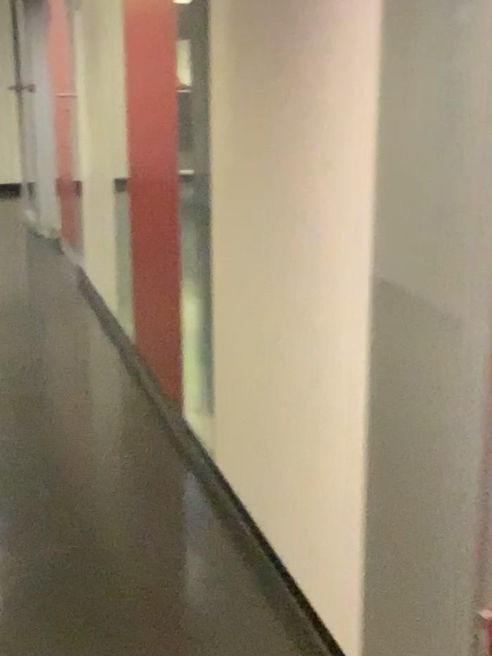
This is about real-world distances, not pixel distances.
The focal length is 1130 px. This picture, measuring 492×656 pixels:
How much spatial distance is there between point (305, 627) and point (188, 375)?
1362mm

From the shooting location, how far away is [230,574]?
111 inches

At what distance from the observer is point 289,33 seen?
2.39 metres

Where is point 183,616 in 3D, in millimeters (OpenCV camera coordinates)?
(-143, 674, 2594)

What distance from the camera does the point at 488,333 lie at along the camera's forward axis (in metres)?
1.58

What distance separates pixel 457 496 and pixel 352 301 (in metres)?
0.53

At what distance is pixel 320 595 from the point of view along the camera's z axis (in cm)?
239

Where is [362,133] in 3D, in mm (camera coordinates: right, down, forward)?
(201, -337, 2011)

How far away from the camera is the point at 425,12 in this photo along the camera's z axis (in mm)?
1745

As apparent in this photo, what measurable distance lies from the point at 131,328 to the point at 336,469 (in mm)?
2357

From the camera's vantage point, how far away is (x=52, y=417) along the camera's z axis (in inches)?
161

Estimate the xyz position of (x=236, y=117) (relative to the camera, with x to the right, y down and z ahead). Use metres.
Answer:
(-0.03, -0.53, 2.90)

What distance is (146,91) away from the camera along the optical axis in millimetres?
4174

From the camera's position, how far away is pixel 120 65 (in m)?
4.57

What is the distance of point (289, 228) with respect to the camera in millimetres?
2492
